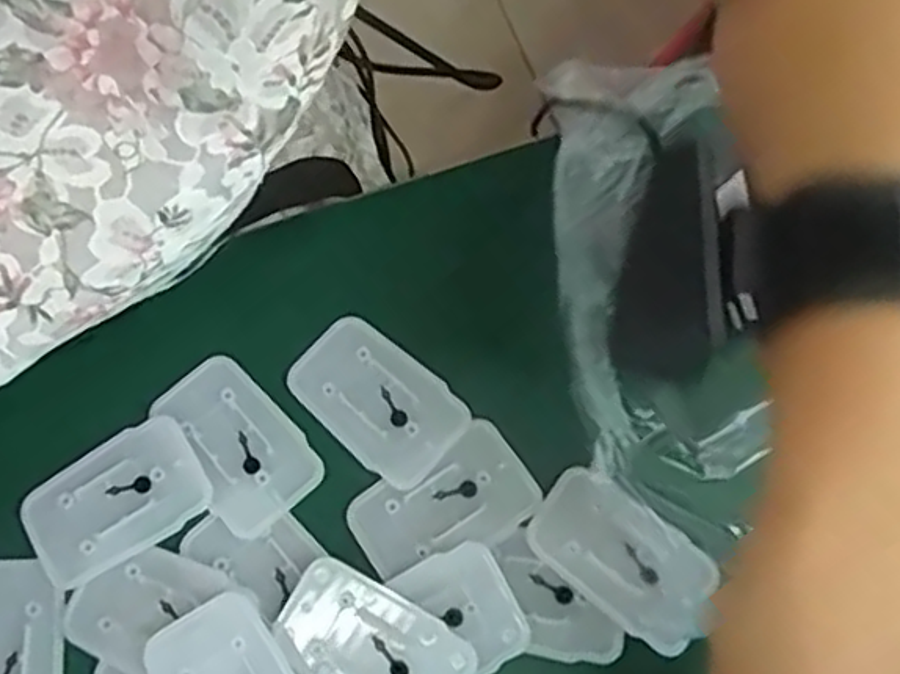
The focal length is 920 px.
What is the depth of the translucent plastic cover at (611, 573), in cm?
34.6
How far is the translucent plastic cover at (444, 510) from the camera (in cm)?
35.6
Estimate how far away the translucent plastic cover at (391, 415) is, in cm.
36.9
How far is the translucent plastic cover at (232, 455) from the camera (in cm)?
36.5
